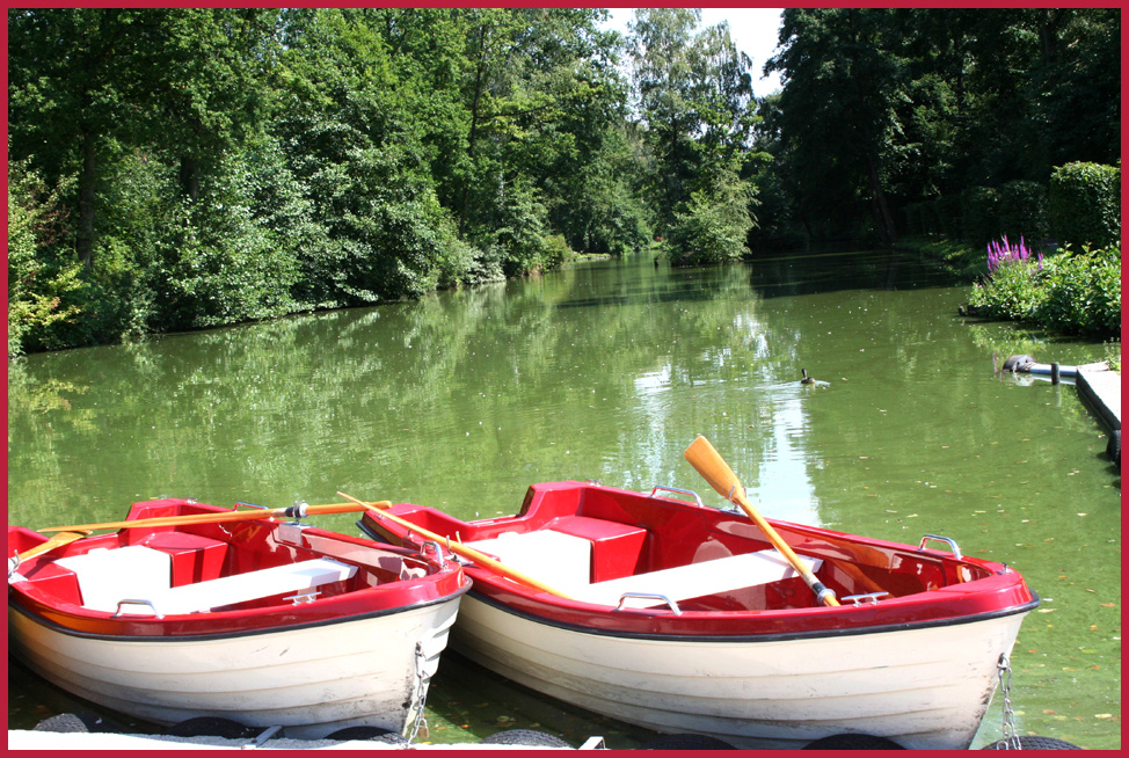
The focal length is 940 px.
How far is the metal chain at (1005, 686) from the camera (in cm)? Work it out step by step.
Opposite edges: (1008, 656), (1007, 750)
Physical size ≈ 37.4 cm
Apparent size = √((1008 − 1007)² + (750 − 656)²) = 94 px
Depth = focal length × physical size ÷ apparent size = 940 × 37.4 ÷ 94 = 374.0 cm
